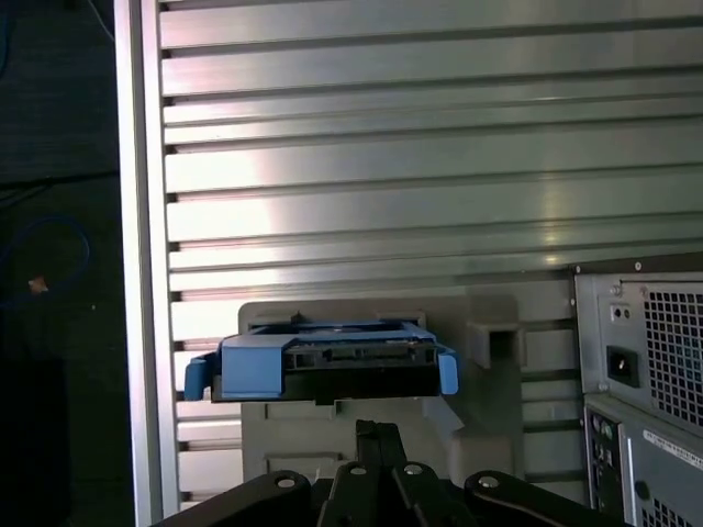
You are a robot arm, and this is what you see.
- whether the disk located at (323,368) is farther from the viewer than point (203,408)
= No.
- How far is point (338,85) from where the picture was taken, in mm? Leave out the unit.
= 349
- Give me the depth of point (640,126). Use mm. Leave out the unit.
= 346
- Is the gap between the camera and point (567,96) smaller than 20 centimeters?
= No.
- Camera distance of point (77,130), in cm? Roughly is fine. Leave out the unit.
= 117
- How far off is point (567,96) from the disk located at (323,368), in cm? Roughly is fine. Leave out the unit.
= 30
